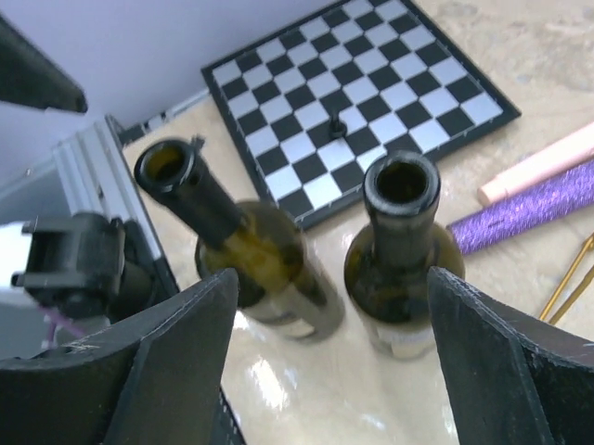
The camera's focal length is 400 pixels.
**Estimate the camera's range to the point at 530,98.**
47.2 cm

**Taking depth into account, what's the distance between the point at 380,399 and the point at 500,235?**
20.0 cm

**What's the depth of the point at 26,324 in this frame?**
50.2 cm

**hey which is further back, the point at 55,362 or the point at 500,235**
the point at 500,235

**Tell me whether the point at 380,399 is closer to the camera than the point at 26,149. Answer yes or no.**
yes

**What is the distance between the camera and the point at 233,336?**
44.3 cm

